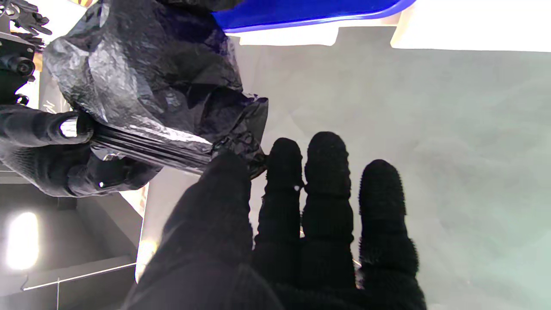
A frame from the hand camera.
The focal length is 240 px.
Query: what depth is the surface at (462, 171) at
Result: 390 millimeters.
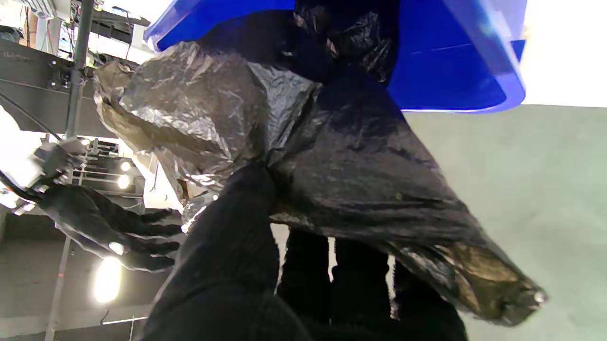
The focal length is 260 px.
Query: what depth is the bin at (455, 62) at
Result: 199 millimeters.
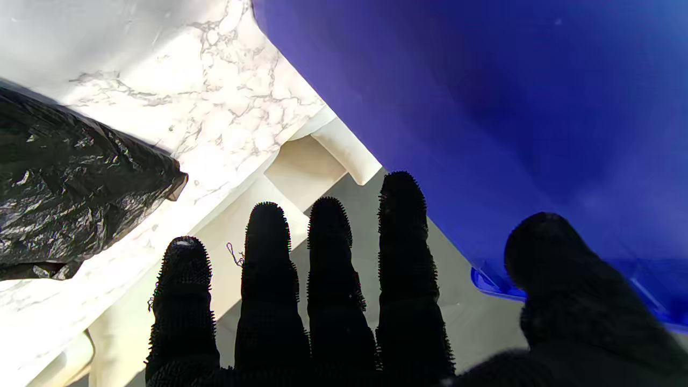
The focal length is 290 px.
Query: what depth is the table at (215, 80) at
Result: 223 millimeters.
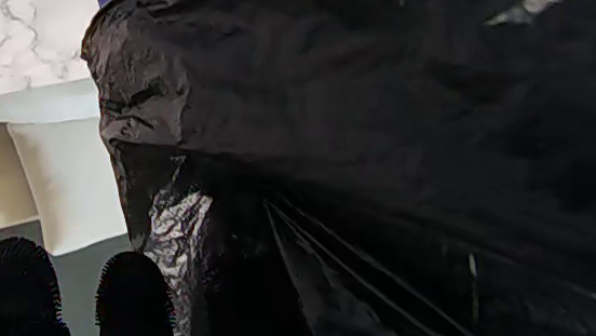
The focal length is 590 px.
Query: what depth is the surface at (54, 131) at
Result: 605 millimeters.
